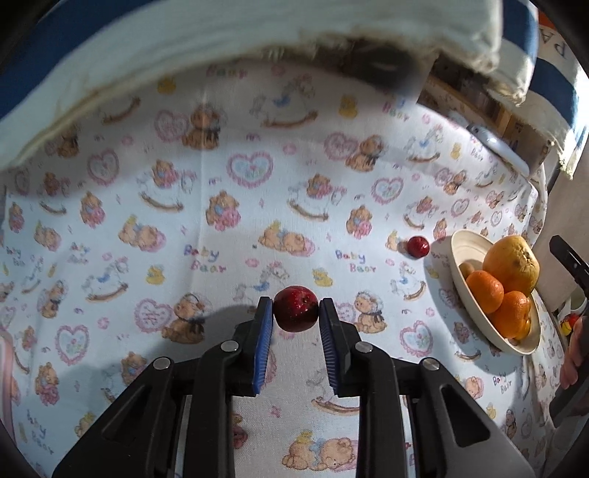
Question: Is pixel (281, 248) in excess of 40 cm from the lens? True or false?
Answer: False

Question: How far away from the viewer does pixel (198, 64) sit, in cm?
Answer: 10.4 cm.

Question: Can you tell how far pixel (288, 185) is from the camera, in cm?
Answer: It's roughly 18.6 cm from the lens.

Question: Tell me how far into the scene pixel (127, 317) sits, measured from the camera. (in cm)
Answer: I'd say 11.8 cm.

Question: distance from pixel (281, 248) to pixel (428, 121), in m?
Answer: Around 0.179 m, point to point.

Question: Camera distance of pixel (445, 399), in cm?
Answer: Roughly 4.9 cm.

